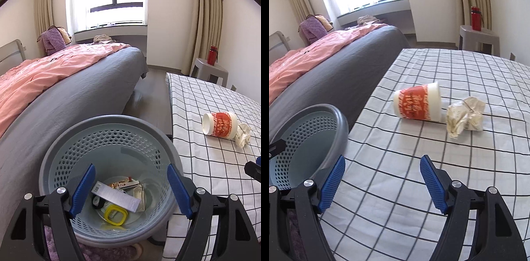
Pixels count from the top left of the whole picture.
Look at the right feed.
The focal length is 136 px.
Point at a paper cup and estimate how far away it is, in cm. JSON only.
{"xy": [417, 104], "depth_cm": 21.2}
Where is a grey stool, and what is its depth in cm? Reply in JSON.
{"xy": [479, 37], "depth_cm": 58.0}
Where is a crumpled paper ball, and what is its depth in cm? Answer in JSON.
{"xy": [465, 116], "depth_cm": 19.0}
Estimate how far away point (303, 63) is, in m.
0.53
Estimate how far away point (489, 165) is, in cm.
15.4
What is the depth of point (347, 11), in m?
1.99
